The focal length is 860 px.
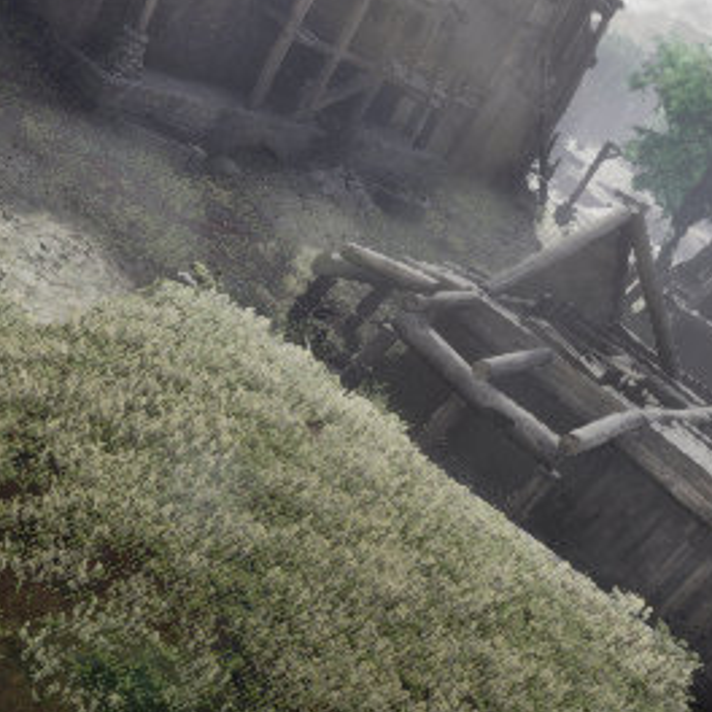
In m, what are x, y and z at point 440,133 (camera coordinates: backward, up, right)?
(-40.17, 10.29, 3.75)

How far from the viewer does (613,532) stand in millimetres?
17906

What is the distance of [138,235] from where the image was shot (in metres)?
19.0

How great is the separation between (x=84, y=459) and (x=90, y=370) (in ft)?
4.20

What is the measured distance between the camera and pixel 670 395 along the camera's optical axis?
22.3 meters

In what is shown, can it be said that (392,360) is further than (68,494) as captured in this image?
Yes

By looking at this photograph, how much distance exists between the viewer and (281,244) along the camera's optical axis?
23.5 metres

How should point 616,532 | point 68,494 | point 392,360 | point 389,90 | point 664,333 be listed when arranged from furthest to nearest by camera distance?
point 389,90 → point 664,333 → point 392,360 → point 616,532 → point 68,494

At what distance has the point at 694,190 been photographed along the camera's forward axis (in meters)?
44.8

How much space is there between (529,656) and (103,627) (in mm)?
4274

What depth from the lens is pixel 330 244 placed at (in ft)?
84.2

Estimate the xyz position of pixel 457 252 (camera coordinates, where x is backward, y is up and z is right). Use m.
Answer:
(-31.99, 3.83, 3.57)

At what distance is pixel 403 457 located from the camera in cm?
1027

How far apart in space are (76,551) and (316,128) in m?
23.0

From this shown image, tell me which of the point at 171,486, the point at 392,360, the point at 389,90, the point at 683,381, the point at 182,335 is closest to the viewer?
the point at 171,486

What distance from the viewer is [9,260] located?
15.4m

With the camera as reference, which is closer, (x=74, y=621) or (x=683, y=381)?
(x=74, y=621)

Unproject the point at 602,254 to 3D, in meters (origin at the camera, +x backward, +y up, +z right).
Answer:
(-23.85, 2.74, 6.50)

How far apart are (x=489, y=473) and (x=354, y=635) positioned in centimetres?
1226

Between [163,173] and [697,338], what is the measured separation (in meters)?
22.8

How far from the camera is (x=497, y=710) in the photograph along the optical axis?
790cm

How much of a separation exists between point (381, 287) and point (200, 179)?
534cm

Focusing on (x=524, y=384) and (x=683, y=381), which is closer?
(x=524, y=384)
